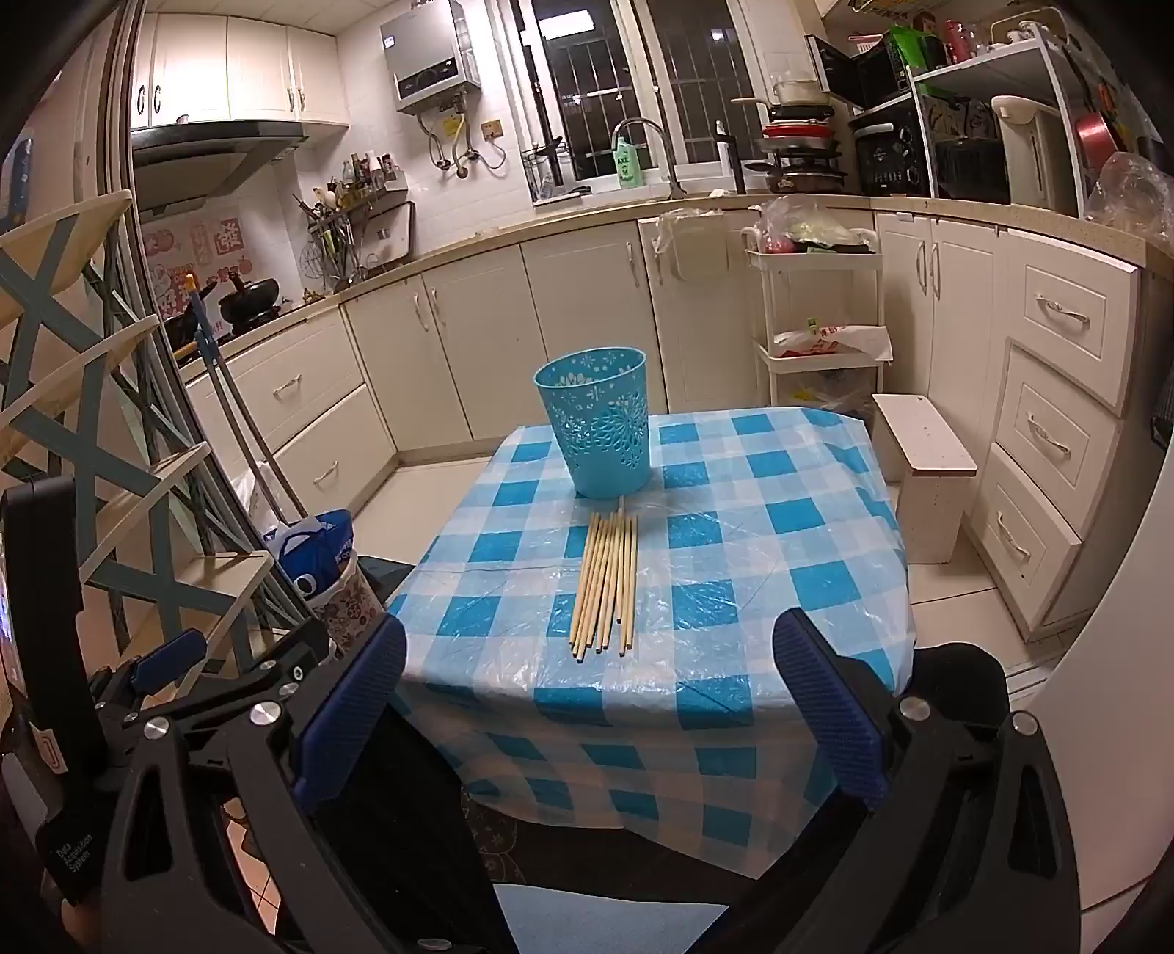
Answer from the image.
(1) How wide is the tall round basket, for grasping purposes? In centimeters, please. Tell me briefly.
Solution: 11.3 cm, roughly.
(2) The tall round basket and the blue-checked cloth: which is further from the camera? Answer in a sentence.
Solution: The tall round basket, it's more distant.
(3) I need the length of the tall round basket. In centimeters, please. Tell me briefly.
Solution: close to 19.5 cm
